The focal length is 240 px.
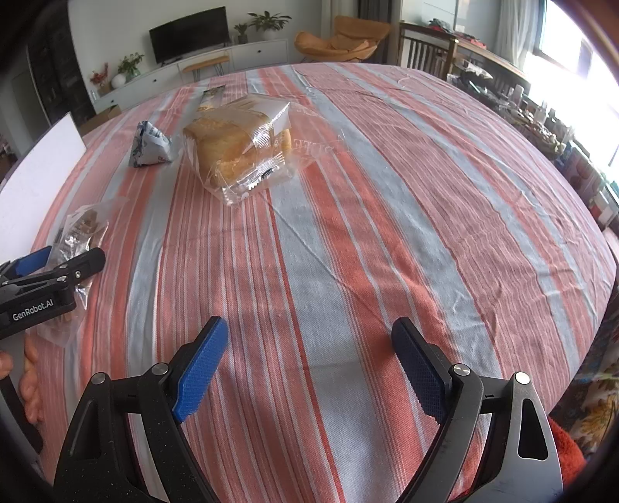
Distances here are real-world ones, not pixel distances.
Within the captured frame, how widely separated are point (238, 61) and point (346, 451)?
280.8 centimetres

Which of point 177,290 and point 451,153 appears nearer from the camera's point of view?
point 177,290

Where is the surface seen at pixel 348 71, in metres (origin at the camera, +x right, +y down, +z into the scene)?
(0.088, -0.400, 0.388)

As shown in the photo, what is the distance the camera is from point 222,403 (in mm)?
95

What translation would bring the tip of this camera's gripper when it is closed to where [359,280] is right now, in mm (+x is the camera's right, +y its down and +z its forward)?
(28, -24, 2)

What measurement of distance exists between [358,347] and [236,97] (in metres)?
0.375

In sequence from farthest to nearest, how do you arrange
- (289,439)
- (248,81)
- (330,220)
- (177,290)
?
(248,81) > (330,220) > (177,290) > (289,439)

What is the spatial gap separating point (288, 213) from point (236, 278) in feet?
0.185

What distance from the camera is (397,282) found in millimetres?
130

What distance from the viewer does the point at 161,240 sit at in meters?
0.149

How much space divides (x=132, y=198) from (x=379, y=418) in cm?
25.8

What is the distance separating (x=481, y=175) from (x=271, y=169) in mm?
213

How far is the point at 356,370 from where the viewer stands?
4.12 inches

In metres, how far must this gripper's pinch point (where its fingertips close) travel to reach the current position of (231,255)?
0.062

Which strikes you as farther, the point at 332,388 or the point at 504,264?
the point at 504,264

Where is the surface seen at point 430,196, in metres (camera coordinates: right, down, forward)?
(0.099, -0.050, 0.169)

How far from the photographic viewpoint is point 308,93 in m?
0.292

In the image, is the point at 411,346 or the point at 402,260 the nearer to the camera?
the point at 411,346

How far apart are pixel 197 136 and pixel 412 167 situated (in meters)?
0.181

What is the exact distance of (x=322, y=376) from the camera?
0.104 m

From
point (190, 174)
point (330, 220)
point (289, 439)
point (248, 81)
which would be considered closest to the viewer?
point (289, 439)

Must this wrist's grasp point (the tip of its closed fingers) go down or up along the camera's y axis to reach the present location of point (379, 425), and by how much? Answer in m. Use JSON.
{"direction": "down", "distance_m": 0.043}

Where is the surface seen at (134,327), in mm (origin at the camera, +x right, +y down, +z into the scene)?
(-106, 42, 114)

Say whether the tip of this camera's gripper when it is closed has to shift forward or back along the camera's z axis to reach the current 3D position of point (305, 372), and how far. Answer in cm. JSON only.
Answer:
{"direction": "back", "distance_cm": 2.4}

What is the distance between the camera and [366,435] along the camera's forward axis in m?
0.087

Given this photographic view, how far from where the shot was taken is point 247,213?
160 millimetres

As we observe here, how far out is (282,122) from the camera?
0.510ft
